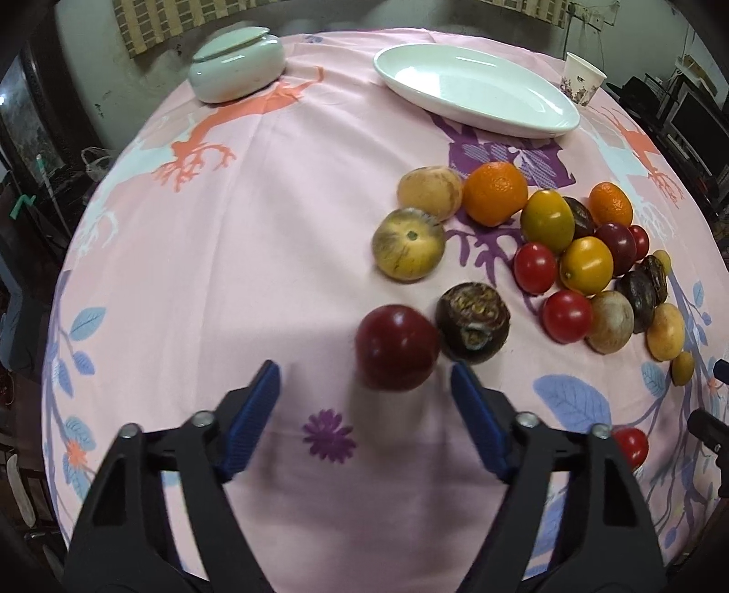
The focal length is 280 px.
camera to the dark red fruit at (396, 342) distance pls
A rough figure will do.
109 mm
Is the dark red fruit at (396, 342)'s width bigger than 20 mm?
yes
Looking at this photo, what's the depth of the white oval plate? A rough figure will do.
264 mm
